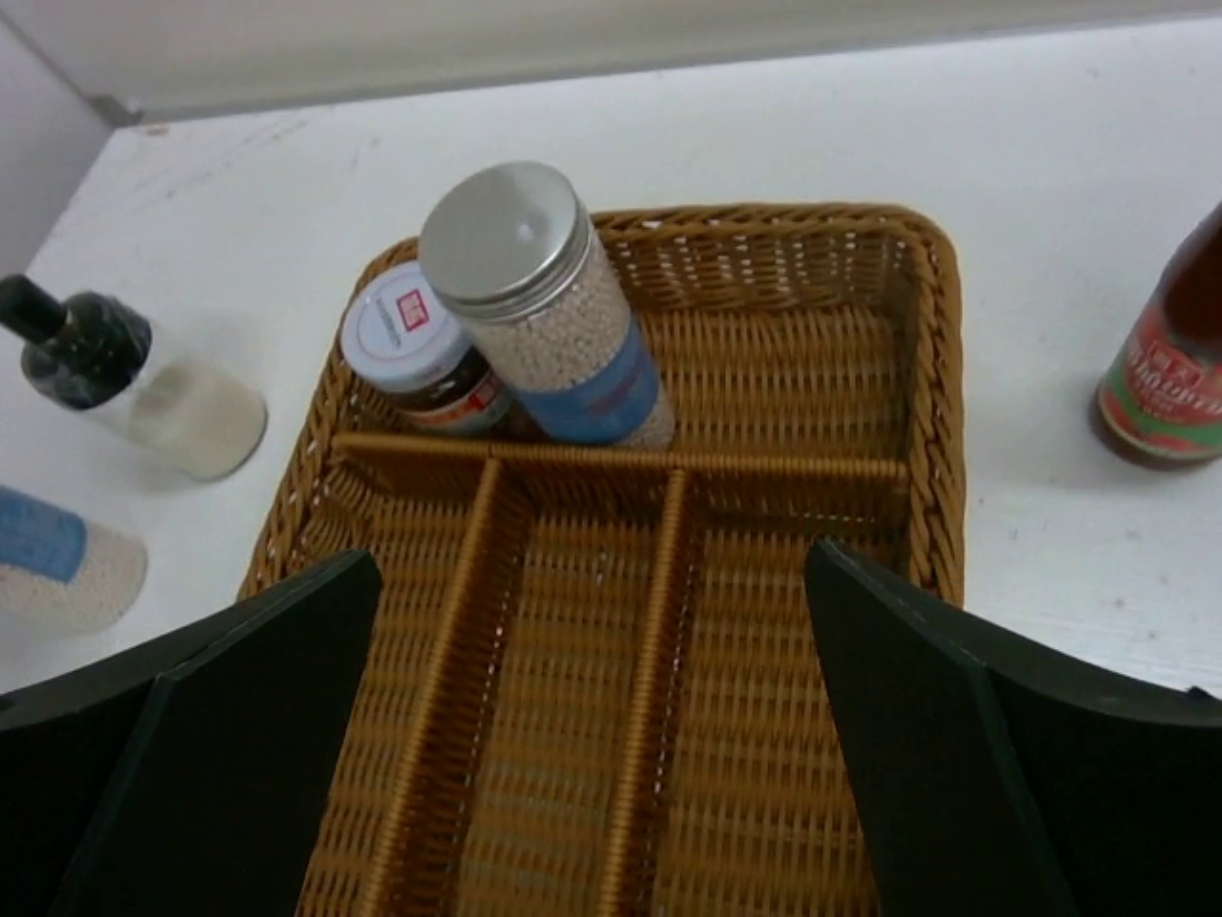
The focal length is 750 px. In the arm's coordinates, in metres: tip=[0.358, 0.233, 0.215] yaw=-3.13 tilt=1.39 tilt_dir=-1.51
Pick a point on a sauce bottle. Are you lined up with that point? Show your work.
Sauce bottle: at (1156, 409)
Where the gripper would land if lowered vertically: (735, 723)
Error right in the image ≈ 0.170 m
Error up in the image ≈ 0.092 m
Image right, in the arm's axes = (cos(yaw), sin(yaw)) = (cos(-3.13), sin(-3.13)) = (-1.000, -0.012)
Image up, in the arm's axes = (-sin(yaw), cos(yaw)) = (0.012, -1.000)
Move = error right × image right + error up × image up = 0.170 × (-1.000, -0.012) + 0.092 × (0.012, -1.000) = (-0.169, -0.094) m
Target = tip + move = (0.358, 0.233) + (-0.169, -0.094) = (0.189, 0.139) m
Distance to move = √((-0.169)² + (-0.094)²) = 0.193 m
Lined up (within 0.02 m)? 0.193 ≥ 0.02, so no
